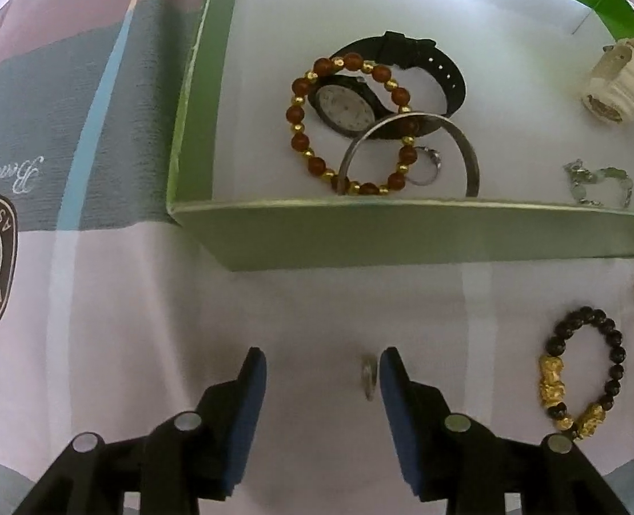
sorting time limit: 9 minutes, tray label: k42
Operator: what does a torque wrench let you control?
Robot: how tightly a bolt is turned
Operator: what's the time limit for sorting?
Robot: the time limit for sorting is 9 minutes.
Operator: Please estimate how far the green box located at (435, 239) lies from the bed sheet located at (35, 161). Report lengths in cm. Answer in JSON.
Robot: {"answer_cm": 21.1}
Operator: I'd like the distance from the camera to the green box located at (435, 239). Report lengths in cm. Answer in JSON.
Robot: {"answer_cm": 10.7}
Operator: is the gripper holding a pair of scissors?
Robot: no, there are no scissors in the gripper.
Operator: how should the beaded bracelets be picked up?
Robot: gently, without stretching the string
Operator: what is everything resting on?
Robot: a patterned fabric sheet
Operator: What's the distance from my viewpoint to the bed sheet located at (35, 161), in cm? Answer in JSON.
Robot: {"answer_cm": 15.0}
